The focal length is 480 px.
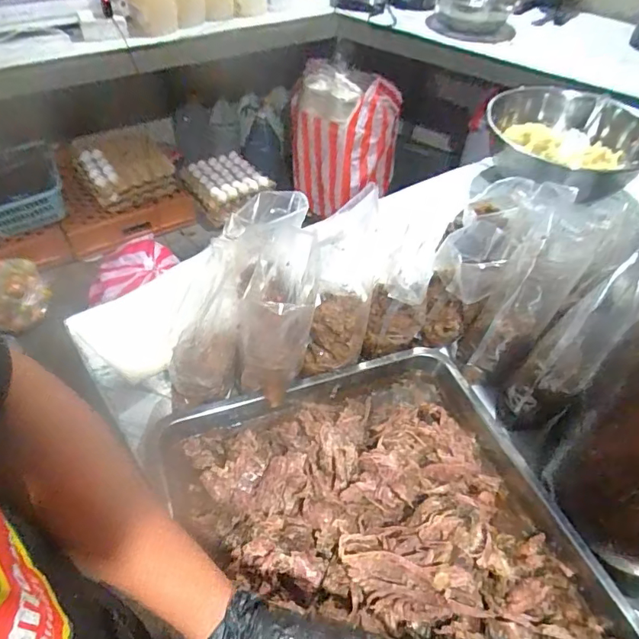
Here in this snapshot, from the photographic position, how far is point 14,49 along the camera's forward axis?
1545 mm

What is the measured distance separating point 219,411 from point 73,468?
0.285m

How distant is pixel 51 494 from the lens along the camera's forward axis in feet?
0.883

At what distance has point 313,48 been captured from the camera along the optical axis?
1778mm

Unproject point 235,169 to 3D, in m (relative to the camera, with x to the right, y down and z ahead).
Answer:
(-0.350, -0.593, 2.076)

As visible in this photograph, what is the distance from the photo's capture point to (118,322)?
670 millimetres

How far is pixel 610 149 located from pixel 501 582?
0.876 m

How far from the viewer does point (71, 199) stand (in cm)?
192.3

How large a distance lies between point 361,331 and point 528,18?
191.4 cm

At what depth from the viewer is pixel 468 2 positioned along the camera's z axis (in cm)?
165.9

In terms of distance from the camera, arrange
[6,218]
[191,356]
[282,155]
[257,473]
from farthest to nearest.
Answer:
[282,155], [6,218], [257,473], [191,356]

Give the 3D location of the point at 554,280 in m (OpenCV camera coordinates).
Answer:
(0.232, -0.034, 0.494)

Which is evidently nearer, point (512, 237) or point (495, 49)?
point (512, 237)

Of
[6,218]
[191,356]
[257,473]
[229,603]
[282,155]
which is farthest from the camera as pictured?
[282,155]

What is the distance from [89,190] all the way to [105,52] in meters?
0.510

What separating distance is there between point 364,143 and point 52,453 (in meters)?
1.808

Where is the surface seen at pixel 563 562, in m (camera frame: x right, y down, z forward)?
(0.252, 0.254, 0.476)

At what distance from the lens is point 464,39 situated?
69.51 inches

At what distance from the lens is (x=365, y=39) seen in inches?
75.16

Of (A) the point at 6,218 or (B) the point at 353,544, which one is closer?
(B) the point at 353,544

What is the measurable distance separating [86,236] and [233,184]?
606 mm

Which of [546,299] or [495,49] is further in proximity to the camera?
[495,49]

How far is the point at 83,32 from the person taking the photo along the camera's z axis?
1.491 meters
